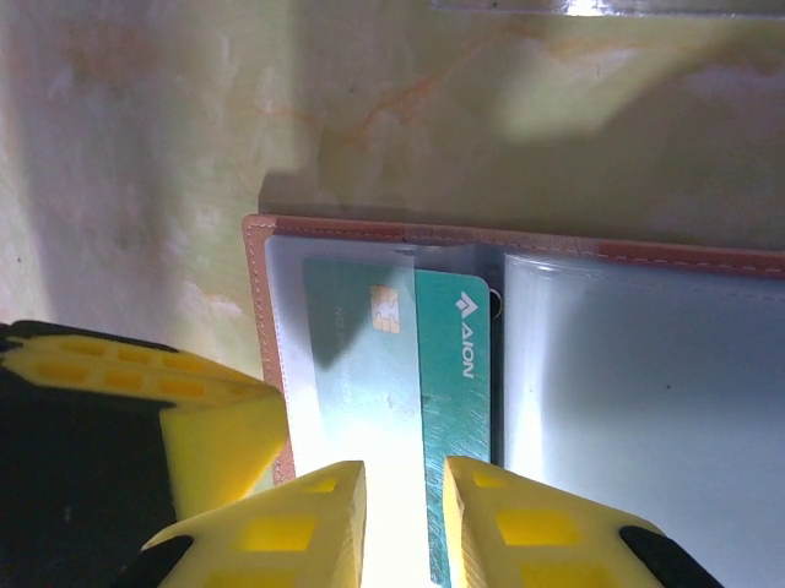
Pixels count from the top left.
Need the left-right offset of the teal credit card located at <454, 300> wrt the fingertips. Report lengths in centimetres. Positive means right.
1.1
Would moving the gripper 1 centimetre in its pointing direction leave it still before the teal credit card located at <454, 300>? True or false?
true
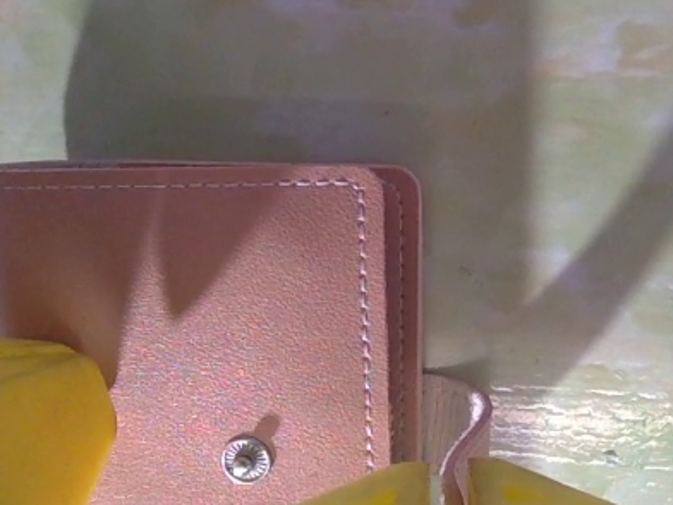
Need the left-right offset of the wallet located at <239, 298> wrt the fingertips. Report lengths in centimetres. Count right as positive.
-3.5
Would moving the gripper 1 centimetre in its pointing direction leave it still before the wallet located at <239, 298>? True or false?
true
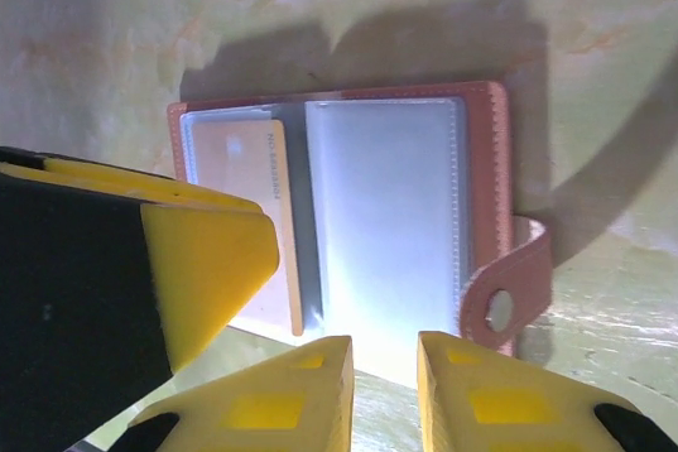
Need the left-right offset of the yellow-orange credit card located at <239, 157> wrt the fingertips. Report lengths in centimetres. Count right as positive.
-5.6
Would moving the gripper 5.8 centimetres in its pointing direction leave it still before the yellow-orange credit card located at <239, 157>? True or false?
true
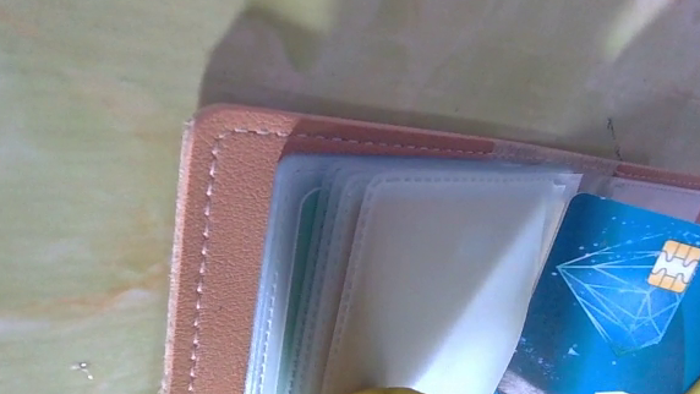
Need the left-right offset of the brown card holder located at <235, 144> wrt the fingertips. Report lengths in centimetres. Positive means right.
-2.0
